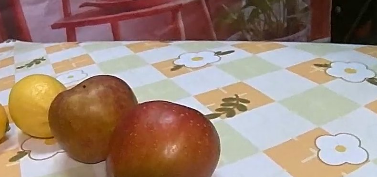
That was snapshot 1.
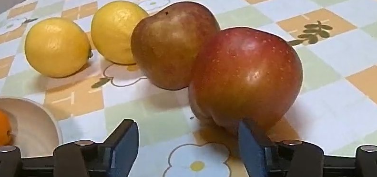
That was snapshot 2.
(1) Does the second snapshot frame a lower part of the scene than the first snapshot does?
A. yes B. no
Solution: A. yes
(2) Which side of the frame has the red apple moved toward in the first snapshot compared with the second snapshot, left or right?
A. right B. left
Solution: B. left
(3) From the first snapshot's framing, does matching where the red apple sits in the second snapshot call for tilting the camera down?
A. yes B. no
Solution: A. yes
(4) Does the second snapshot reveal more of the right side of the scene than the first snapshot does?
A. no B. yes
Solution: A. no
